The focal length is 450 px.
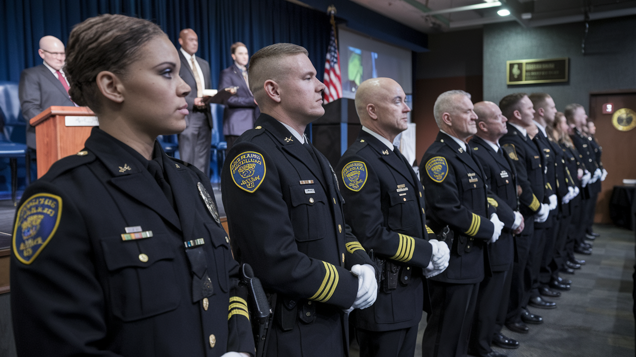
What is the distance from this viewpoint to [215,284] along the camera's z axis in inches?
37.2

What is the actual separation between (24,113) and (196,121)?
1.32m

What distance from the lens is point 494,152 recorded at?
2967mm

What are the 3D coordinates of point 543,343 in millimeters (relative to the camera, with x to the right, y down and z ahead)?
(1544, 1132, 3082)

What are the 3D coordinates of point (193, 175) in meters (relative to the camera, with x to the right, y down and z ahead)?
(-0.29, -0.01, 1.06)

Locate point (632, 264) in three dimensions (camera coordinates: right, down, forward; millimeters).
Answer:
(3699, 1007, 5289)

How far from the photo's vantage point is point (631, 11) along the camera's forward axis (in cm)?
758

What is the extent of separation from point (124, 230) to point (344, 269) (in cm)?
70

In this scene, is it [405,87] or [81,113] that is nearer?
[81,113]

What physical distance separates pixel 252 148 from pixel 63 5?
4729 mm

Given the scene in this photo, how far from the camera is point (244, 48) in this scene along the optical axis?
4449 mm

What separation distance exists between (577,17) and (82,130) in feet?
28.3

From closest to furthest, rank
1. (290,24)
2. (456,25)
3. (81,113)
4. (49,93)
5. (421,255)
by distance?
(421,255)
(81,113)
(49,93)
(290,24)
(456,25)

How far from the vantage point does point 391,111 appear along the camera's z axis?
2.05 meters

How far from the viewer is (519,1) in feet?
25.1

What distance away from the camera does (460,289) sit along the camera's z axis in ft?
7.88

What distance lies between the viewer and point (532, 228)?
3.36 meters

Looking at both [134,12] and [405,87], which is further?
[405,87]

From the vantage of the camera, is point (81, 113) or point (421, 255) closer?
point (421, 255)

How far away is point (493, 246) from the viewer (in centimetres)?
272

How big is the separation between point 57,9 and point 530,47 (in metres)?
7.96

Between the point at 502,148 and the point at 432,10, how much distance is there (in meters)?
5.80

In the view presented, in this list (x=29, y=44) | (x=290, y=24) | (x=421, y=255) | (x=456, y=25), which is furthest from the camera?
(x=456, y=25)
